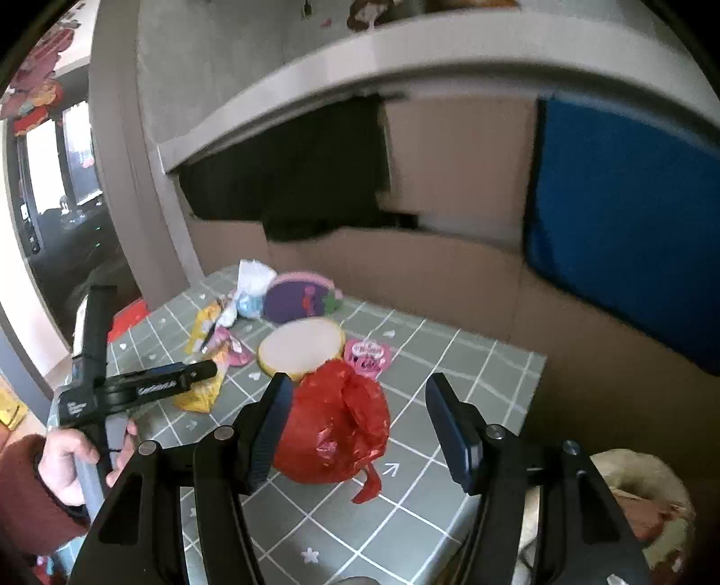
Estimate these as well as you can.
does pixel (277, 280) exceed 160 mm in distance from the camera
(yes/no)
Yes

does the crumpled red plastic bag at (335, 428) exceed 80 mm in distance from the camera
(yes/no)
Yes

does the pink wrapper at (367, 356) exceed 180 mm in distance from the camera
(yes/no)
Yes

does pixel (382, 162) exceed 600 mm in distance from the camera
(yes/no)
No

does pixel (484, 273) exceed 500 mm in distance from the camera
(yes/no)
No

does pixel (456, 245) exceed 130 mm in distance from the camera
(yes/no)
Yes

